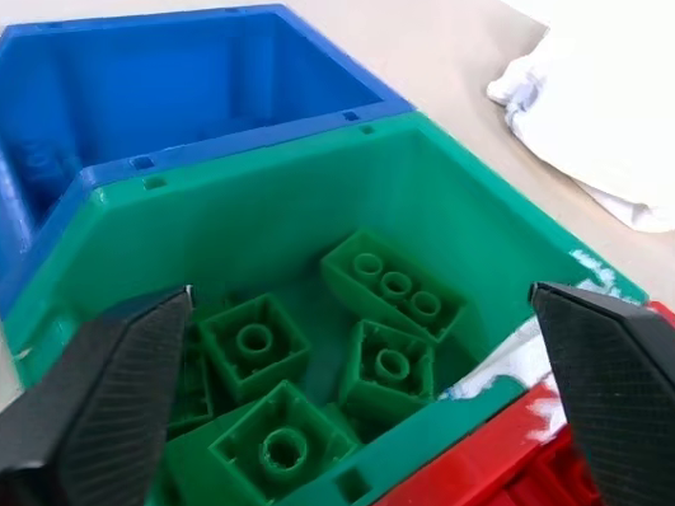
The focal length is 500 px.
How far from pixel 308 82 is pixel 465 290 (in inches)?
5.35

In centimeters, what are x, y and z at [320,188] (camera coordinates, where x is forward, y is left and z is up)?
(19.6, 0.6, 2.5)

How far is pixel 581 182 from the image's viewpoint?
0.330 m

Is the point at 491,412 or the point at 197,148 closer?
the point at 491,412

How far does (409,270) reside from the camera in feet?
0.716

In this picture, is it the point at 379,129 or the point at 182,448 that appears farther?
the point at 379,129

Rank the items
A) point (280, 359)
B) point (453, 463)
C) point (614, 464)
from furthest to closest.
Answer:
point (280, 359)
point (453, 463)
point (614, 464)

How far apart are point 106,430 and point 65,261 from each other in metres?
0.101

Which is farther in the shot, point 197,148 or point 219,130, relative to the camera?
point 219,130

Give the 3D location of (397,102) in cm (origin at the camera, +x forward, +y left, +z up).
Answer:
(21.6, -2.6, 6.5)

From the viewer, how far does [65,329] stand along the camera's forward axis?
0.148 metres

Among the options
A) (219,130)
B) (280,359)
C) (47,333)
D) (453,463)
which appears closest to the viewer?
(453,463)

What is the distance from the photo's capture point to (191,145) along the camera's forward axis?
17.0cm

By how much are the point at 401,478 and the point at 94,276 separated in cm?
10.8

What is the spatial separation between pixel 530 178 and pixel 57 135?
0.917 ft

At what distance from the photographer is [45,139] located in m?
0.234

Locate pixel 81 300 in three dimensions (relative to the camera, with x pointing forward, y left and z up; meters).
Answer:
(0.158, 0.081, -0.015)

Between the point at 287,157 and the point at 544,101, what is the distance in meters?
0.254

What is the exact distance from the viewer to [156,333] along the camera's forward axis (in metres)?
0.081

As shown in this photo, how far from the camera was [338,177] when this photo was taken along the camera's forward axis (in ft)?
0.647

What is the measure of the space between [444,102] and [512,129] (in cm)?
5.8

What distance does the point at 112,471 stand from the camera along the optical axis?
63 millimetres

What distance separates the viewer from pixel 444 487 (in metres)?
0.114
